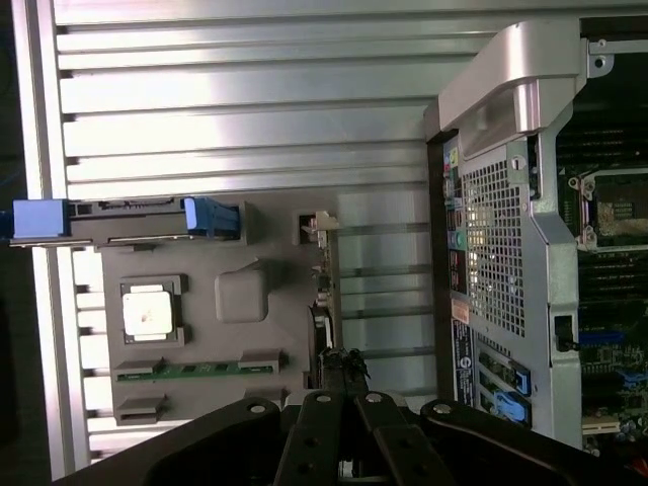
What distance separates the spot at pixel (630, 377) from the camera, in mm? Answer: 366
What distance separates the spot at pixel (205, 222) from the camera, in mm? Answer: 220
What distance separates the spot at pixel (561, 280) from the camera, in mm? Answer: 212
What distance separates the spot at pixel (191, 31) from the camera, in mm? Answer: 368
What distance separates the spot at pixel (439, 142) from the camera, in mm? Answer: 353
What distance separates the spot at pixel (114, 417) from the camera, in mm? Answer: 352
How much distance separates the camera from the spot at pixel (255, 132), in mm? Answer: 372
